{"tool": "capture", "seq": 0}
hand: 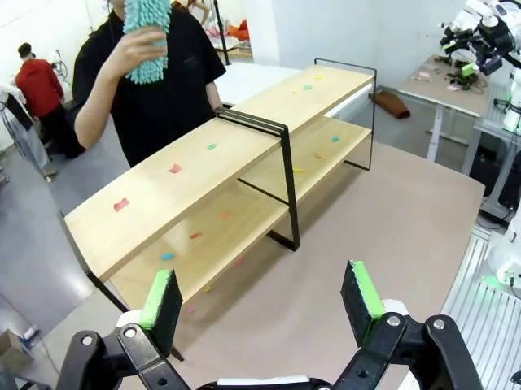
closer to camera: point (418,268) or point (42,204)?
point (418,268)

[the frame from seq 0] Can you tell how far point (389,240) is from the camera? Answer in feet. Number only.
2.4

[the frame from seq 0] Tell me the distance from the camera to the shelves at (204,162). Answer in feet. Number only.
1.7

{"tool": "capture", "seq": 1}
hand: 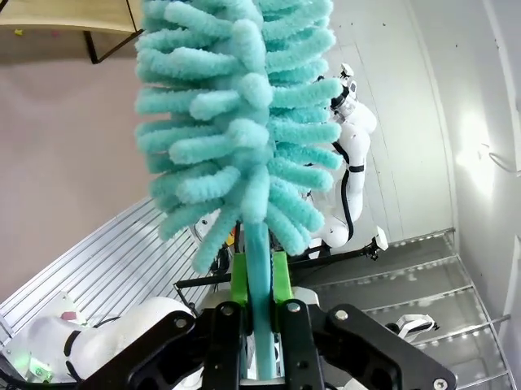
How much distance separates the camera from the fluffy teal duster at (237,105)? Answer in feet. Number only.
0.3

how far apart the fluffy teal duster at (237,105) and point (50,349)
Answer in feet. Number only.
2.0

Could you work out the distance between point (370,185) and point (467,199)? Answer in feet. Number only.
4.5

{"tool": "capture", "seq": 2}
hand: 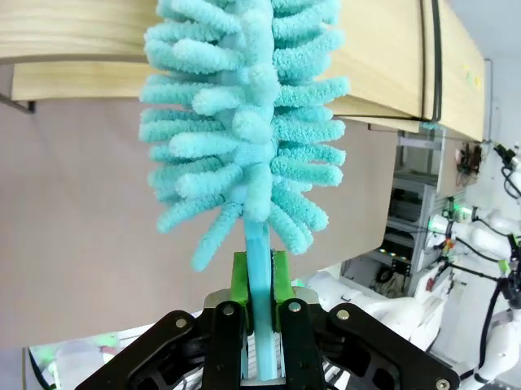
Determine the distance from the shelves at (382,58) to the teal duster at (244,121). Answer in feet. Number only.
0.7

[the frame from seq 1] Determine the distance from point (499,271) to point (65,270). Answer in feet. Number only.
11.0

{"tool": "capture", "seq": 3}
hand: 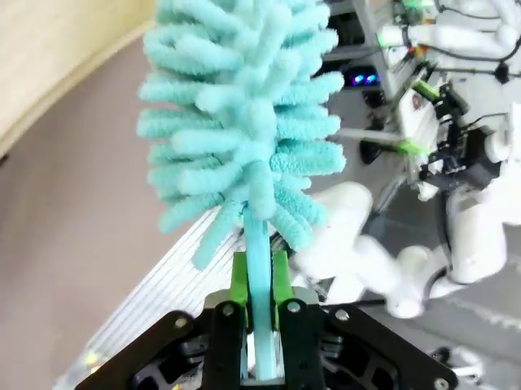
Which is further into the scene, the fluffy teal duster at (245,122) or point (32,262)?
point (32,262)

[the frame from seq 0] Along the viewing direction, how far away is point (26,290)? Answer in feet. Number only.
5.8

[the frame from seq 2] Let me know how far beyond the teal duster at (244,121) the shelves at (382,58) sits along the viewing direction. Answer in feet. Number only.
0.5

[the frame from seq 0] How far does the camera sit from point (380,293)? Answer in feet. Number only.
2.1

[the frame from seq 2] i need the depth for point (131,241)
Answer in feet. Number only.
1.5

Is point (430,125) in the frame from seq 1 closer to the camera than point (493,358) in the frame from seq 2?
no

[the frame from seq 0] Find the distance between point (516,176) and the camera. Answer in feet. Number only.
5.6

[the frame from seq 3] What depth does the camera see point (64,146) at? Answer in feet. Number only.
1.5

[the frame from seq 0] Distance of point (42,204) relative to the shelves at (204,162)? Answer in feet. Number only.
10.4

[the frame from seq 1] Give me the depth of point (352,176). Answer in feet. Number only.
3.3

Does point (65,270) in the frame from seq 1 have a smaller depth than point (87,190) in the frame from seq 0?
yes

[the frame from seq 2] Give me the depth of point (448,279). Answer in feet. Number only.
7.2

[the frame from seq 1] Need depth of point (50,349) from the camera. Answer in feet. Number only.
1.4

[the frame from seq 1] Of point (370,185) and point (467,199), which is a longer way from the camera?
point (370,185)

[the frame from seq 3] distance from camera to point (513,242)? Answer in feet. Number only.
7.3

